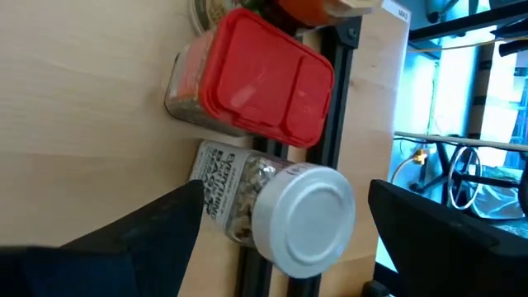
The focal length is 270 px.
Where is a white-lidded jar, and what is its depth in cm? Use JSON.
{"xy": [281, 203], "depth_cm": 9.9}
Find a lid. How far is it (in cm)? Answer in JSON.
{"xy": [305, 205], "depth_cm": 10.3}
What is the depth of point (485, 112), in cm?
217.9
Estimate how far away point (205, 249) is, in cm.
19.7
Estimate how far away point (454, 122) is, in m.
2.12
